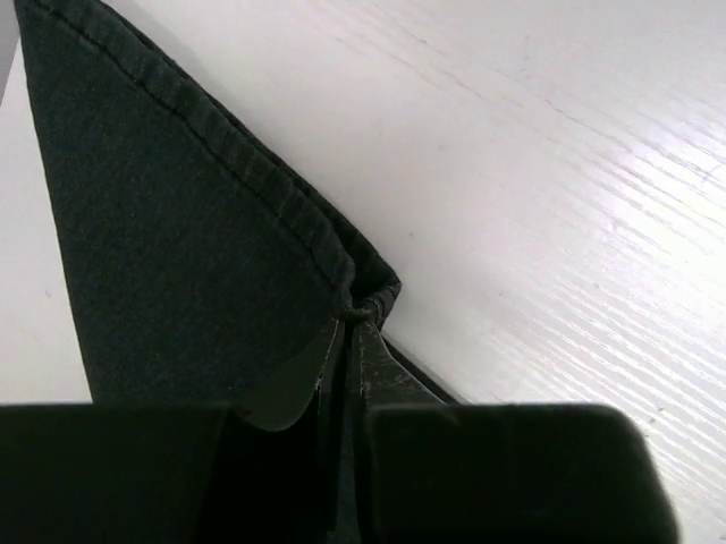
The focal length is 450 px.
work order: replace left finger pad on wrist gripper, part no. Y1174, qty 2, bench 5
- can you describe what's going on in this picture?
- a gripper with two jaws is reaching in from the bottom of the view, with its tips at the edge of a piece of dark cloth. the cloth has a stitched hem and is lying on a pale, shiny surface with some light marks on it.
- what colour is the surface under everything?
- it's a whitish, pale grey colour.
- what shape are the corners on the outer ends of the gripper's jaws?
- they're rounded.
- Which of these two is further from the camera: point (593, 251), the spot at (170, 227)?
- The spot at (170, 227) lies farther out.
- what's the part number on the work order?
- it's Y1174
